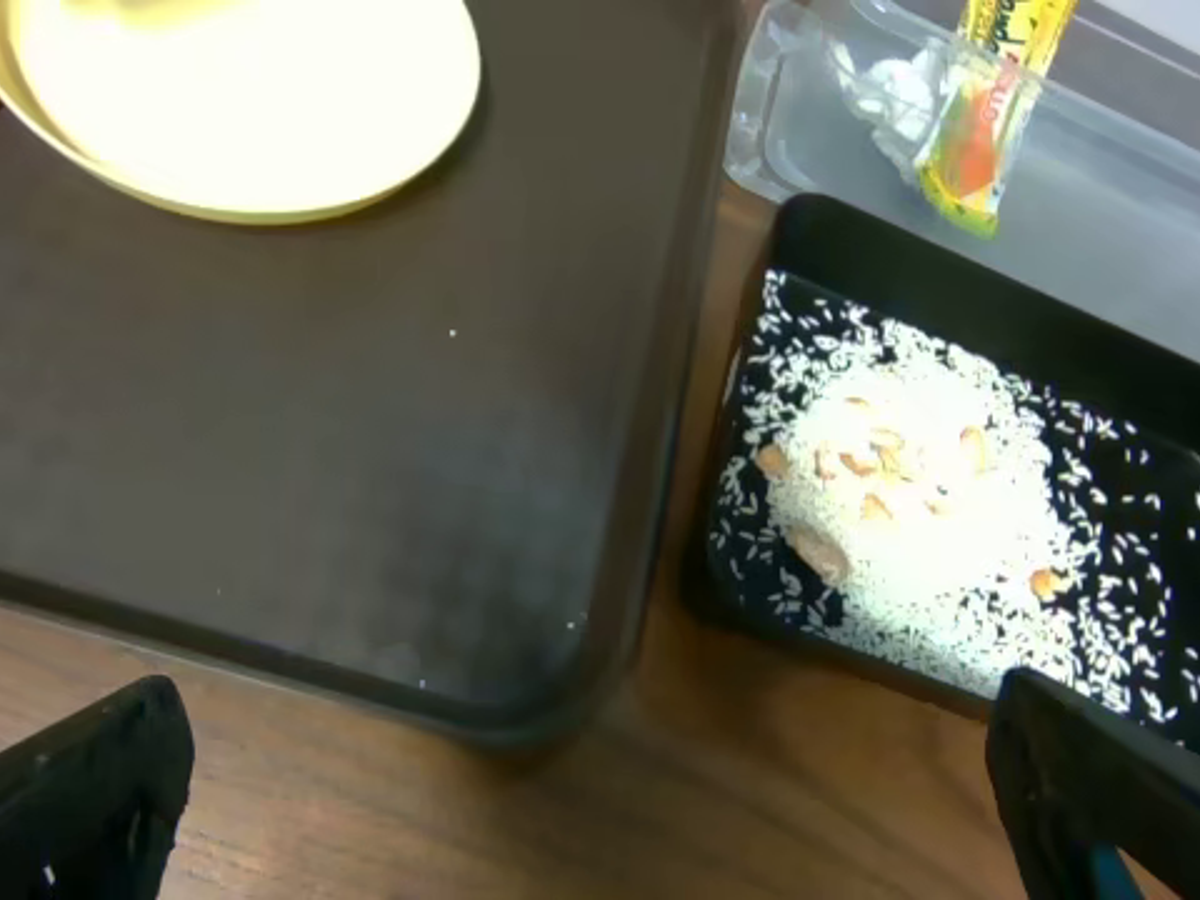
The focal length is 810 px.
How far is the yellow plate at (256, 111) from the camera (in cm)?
29.9
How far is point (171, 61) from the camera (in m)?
0.32
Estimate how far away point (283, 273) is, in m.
0.30
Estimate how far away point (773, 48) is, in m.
0.43
